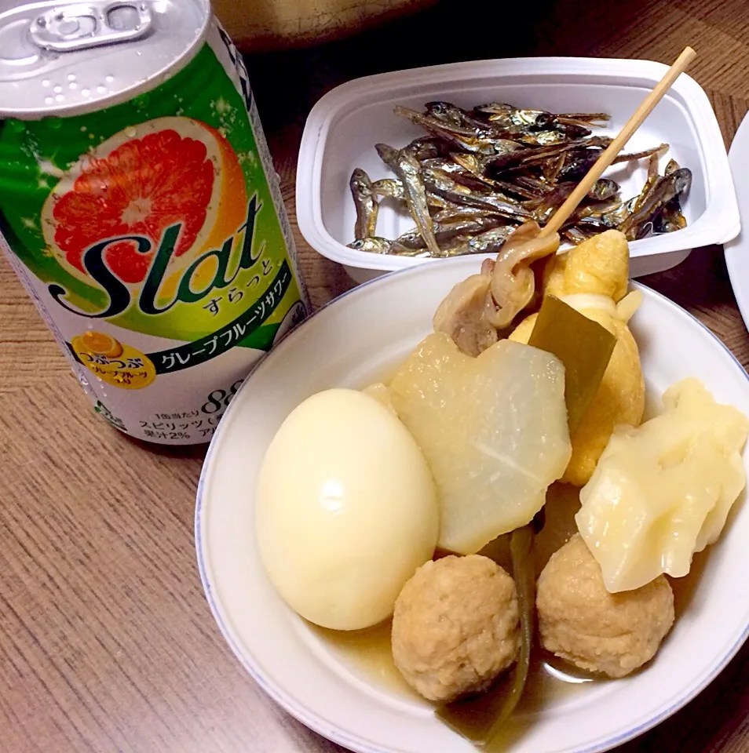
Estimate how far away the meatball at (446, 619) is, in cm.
18.0
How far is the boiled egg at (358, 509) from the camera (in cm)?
19.3
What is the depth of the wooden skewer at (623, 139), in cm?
22.0
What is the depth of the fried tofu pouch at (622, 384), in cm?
21.7
